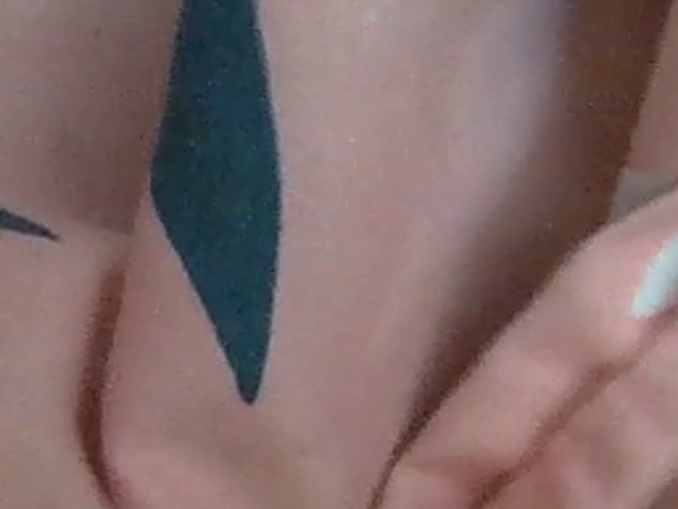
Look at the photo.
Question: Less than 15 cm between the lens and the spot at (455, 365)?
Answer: yes

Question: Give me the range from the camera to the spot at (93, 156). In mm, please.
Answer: 89

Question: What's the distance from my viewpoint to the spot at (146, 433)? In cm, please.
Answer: 8.4

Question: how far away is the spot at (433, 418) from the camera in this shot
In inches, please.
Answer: 3.5

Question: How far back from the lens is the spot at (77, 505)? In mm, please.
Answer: 82

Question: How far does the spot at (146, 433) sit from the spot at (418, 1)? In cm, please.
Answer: 4.4

